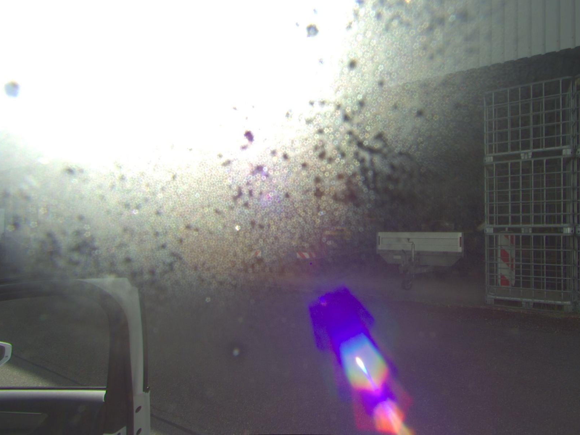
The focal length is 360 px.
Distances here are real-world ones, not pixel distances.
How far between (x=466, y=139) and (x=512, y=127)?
8819 mm

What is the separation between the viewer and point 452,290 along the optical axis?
738 cm

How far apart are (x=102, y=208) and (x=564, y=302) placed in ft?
68.6

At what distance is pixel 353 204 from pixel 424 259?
9.24 m

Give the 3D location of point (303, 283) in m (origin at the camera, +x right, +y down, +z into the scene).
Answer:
(0.32, 1.48, 8.32)

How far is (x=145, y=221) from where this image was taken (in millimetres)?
22388

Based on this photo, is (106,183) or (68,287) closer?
(68,287)

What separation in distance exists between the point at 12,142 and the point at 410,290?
17.8 m

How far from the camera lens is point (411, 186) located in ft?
67.6

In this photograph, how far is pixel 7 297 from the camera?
729 cm

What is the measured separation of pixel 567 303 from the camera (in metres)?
5.32

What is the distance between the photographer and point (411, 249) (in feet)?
26.6

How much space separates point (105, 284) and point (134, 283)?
0.71 metres

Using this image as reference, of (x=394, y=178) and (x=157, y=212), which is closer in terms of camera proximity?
(x=394, y=178)

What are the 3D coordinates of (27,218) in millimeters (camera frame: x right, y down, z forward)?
(-14484, 40, 19610)

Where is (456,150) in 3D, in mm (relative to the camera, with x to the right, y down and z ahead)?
(7502, -2891, 16134)

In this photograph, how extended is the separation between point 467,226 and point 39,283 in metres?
17.1

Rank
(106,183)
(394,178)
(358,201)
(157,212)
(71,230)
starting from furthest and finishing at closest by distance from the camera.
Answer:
1. (106,183)
2. (157,212)
3. (394,178)
4. (358,201)
5. (71,230)

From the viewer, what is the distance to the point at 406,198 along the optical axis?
20.7 meters

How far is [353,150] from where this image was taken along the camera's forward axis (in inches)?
645

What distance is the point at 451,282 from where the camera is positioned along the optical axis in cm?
825

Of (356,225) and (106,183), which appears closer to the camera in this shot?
(356,225)

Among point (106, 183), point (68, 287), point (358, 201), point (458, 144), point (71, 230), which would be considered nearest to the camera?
point (68, 287)
